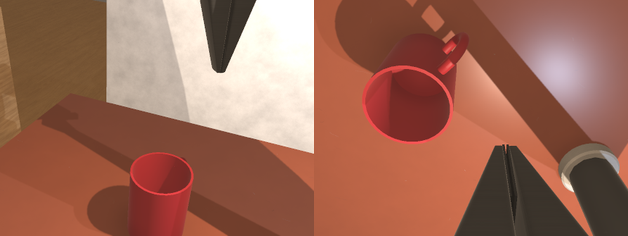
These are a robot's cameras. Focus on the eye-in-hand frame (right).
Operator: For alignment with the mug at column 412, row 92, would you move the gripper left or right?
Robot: left
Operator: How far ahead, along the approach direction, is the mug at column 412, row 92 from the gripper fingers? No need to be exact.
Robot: approx. 9 in
